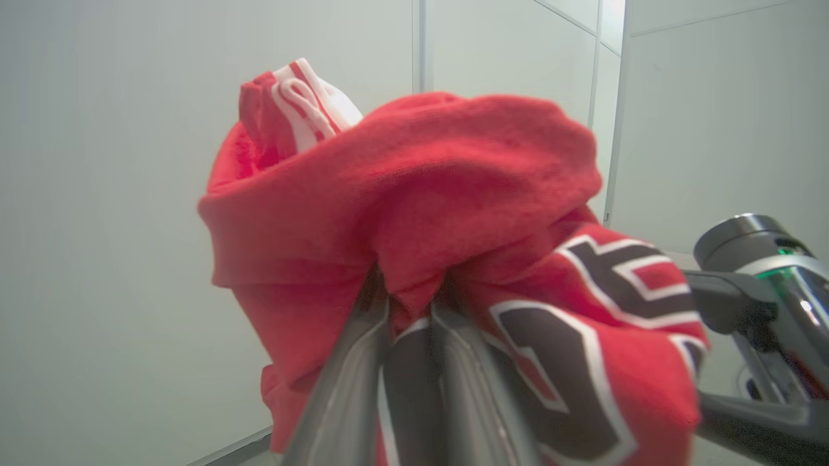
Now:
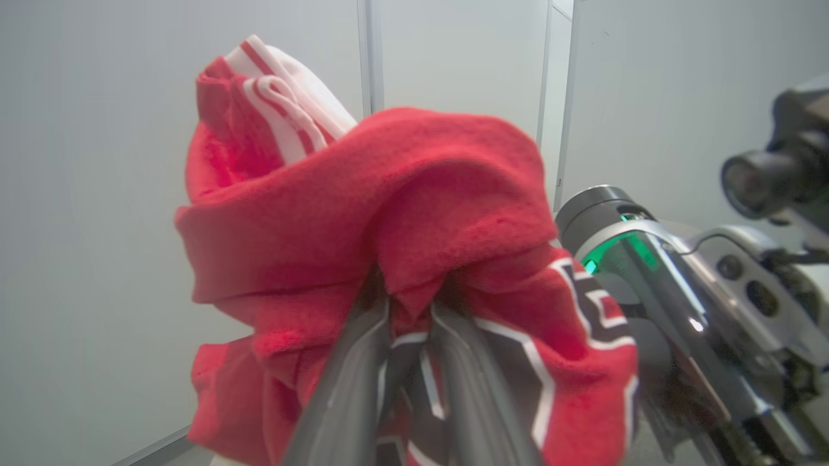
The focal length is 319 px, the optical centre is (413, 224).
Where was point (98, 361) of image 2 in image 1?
[166, 375]
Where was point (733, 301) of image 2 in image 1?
out of view
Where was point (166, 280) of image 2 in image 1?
[232, 301]
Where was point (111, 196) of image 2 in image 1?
[193, 222]
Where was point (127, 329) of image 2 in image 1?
[194, 346]
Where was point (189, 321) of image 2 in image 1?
[249, 342]
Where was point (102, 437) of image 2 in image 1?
[160, 450]
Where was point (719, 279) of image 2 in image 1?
out of view
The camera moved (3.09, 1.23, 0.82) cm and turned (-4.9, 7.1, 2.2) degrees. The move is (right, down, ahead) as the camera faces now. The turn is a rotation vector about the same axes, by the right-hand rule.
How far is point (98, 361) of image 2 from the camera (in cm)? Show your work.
In image 1: (166, 375)
Lens distortion: too large to triangulate
Depth by eye ≈ 50.0 cm
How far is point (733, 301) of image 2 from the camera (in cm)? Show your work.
In image 1: out of view, so can't triangulate
Depth by eye ≈ 10.0 cm
